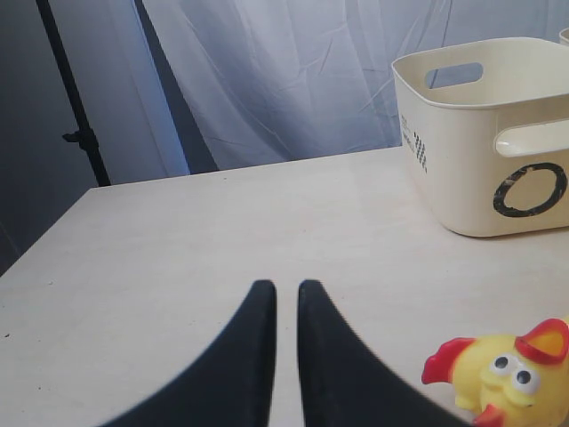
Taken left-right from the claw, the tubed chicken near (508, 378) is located 11.6 centimeters to the right.
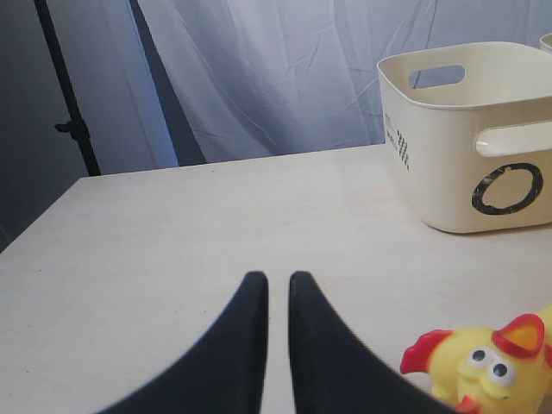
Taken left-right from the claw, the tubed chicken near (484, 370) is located 11.2 centimeters to the right.
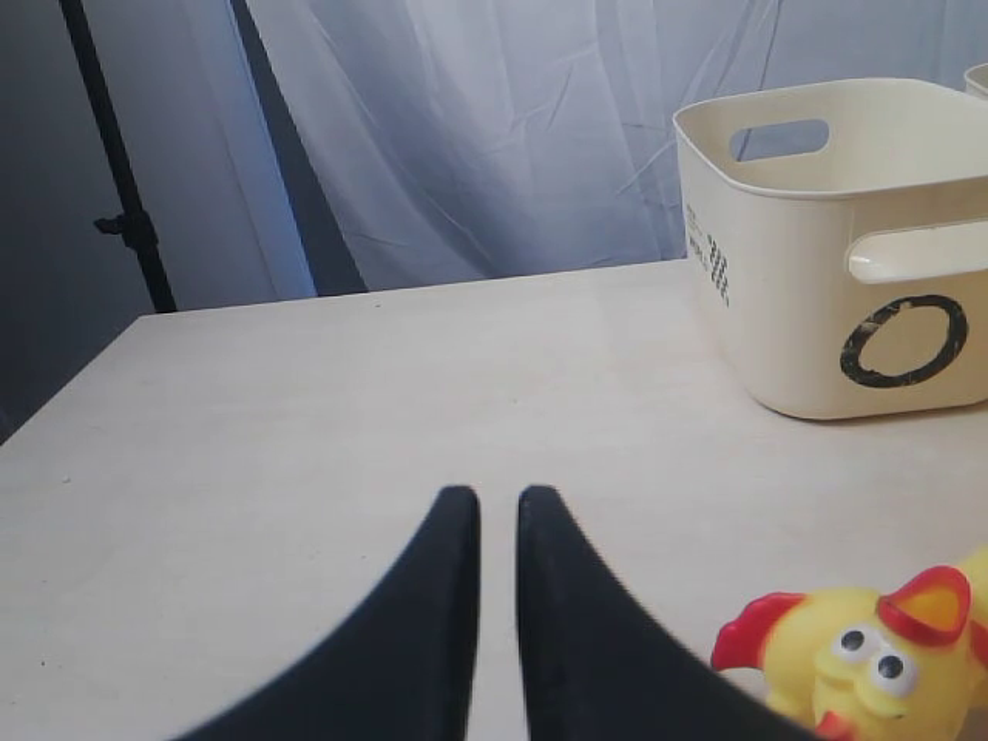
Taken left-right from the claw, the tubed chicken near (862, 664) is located 11.1 centimeters to the right.
